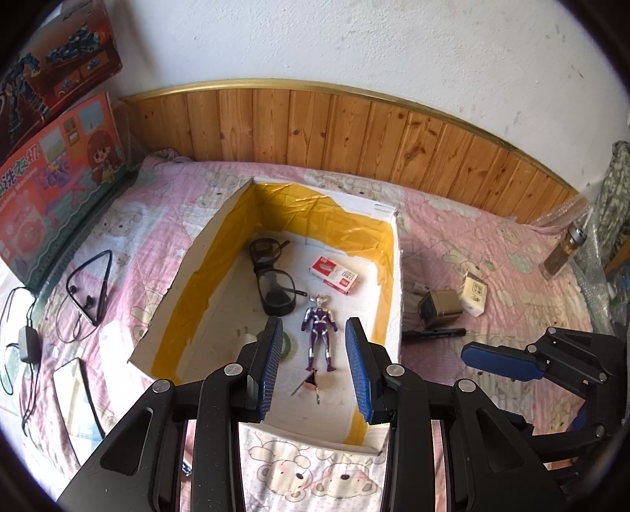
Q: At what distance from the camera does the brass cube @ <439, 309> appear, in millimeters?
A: 314mm
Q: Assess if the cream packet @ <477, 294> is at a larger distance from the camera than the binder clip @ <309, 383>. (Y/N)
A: Y
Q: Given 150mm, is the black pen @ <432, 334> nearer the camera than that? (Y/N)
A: N
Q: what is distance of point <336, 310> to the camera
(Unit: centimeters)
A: 35.2cm
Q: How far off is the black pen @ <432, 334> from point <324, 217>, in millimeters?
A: 248mm
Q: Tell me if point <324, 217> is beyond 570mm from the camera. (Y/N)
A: N
